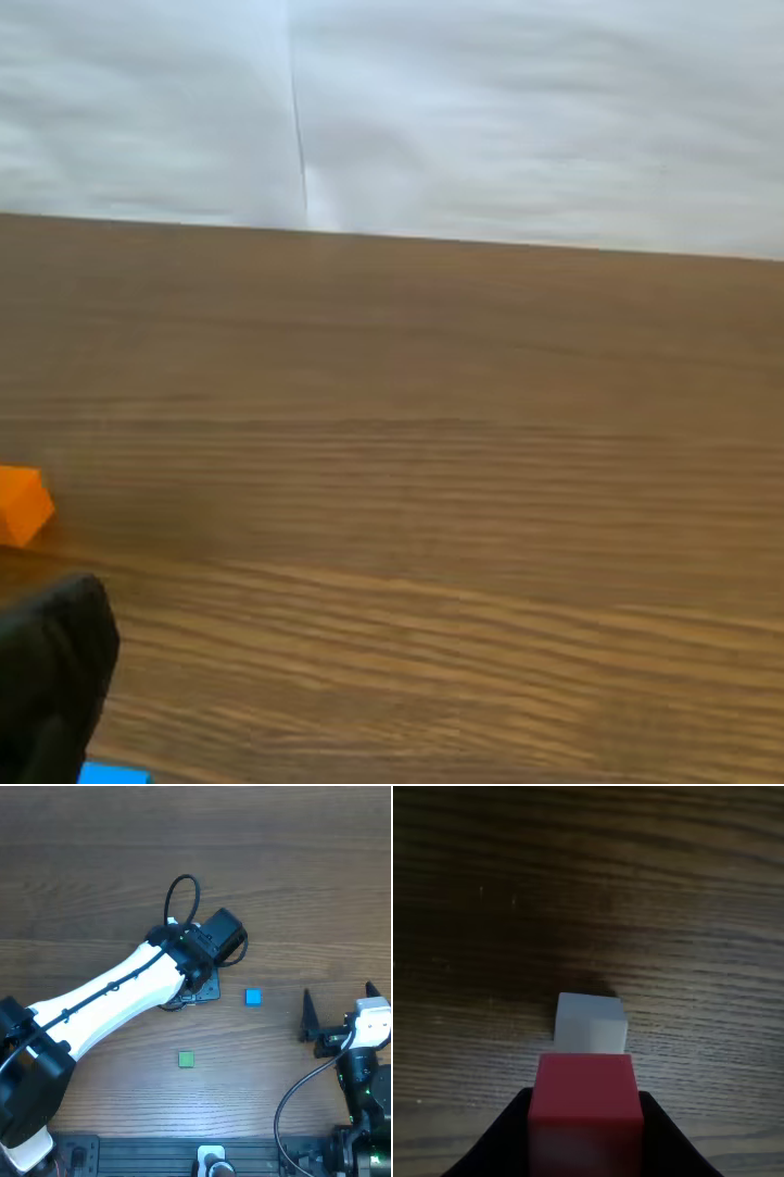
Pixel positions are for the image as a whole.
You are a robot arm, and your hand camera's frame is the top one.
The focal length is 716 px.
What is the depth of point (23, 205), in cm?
67.9
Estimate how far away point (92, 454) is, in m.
0.39
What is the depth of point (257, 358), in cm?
46.8
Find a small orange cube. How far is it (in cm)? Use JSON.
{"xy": [2, 506], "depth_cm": 31.7}
